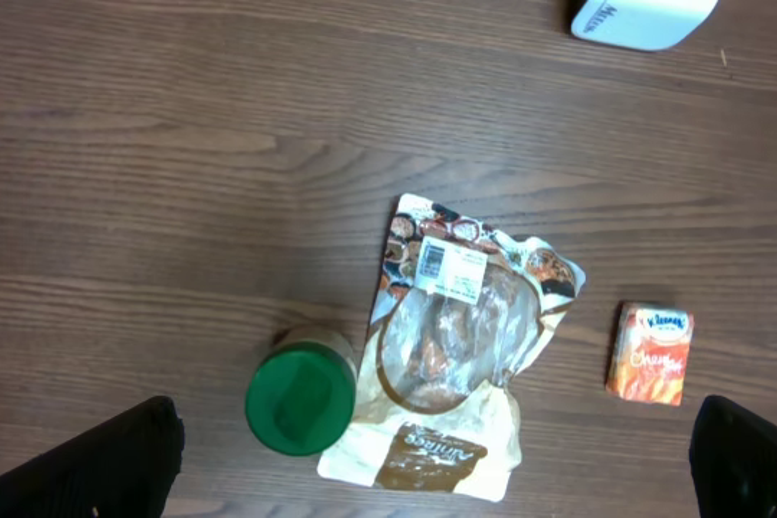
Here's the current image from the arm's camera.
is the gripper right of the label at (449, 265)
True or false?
False.
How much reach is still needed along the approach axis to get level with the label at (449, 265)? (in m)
0.233
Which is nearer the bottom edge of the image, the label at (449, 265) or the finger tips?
The finger tips.
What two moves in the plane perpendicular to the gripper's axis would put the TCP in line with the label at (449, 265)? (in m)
0.027 to the right and 0.081 down
